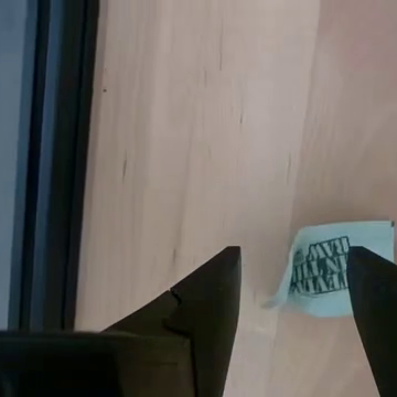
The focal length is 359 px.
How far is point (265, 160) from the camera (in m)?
0.143
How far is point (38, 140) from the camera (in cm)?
15.1
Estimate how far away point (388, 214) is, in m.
0.132
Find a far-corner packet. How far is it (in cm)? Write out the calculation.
Pixel: (334, 270)
Edge pixels: (330, 224), (330, 316)
Size in pixels = 316 - 224 = 92 px
True size ~ 3.4 cm
Depth = focal length * true size / size in pixels = 359 * 3.4 / 92 = 13.3 cm
